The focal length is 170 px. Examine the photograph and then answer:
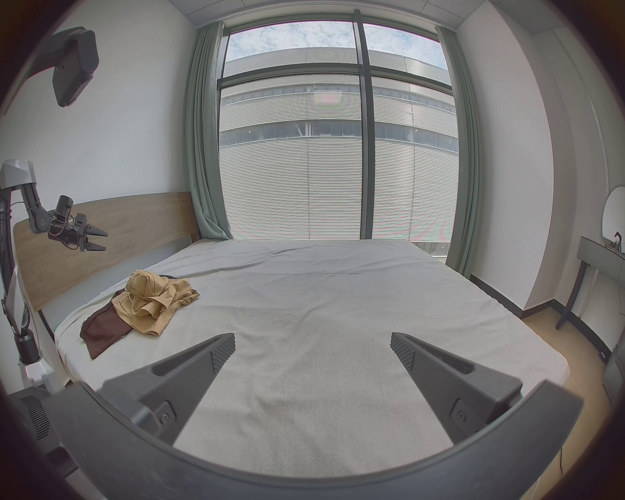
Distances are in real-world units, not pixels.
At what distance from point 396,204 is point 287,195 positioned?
1.00 metres

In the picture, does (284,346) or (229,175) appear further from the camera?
(229,175)

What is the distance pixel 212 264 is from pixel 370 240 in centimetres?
120.8

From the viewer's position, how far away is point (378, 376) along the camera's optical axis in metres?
0.30

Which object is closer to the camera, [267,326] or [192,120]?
[267,326]

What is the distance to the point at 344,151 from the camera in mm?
1384

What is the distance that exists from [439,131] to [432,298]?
1.64 m

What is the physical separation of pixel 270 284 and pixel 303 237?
93.2 cm

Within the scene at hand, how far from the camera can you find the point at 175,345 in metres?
0.36

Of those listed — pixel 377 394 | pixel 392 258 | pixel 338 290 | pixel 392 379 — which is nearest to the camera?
pixel 377 394

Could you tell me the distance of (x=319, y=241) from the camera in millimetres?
1394

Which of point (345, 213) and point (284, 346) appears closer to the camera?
point (284, 346)

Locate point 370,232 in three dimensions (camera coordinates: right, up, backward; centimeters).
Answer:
(51.6, 15.7, -145.8)

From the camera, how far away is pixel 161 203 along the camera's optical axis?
1010 millimetres

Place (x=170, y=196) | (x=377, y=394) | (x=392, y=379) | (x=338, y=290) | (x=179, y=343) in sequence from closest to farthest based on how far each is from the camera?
(x=377, y=394), (x=392, y=379), (x=179, y=343), (x=338, y=290), (x=170, y=196)

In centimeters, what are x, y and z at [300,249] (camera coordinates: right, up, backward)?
(-8.6, 0.4, -117.5)

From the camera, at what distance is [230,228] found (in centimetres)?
151.2

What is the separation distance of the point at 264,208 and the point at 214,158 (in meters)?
0.65

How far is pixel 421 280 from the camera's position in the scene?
700mm

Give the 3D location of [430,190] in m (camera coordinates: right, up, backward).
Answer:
(1.111, 0.559, -1.333)

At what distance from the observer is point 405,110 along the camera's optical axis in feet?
3.77

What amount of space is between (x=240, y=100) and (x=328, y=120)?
2.931 feet

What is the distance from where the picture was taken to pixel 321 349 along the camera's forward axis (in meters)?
0.38
